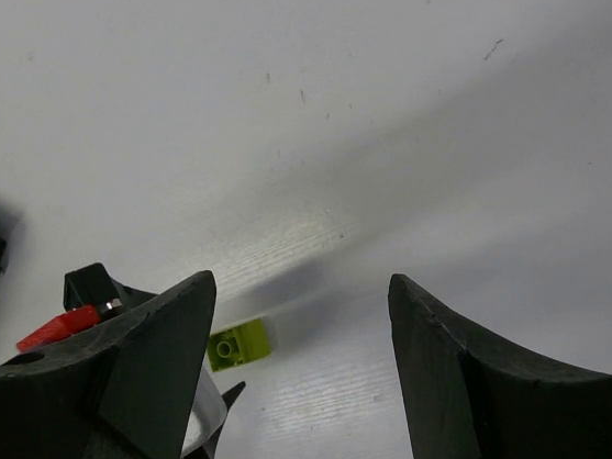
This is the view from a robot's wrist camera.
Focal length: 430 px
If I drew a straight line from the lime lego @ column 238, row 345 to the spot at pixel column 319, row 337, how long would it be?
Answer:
6.5 cm
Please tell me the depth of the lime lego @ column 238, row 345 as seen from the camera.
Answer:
35.0 cm
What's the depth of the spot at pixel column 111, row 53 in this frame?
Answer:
42.5 cm
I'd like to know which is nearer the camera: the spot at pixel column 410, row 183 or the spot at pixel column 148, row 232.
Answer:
The spot at pixel column 410, row 183
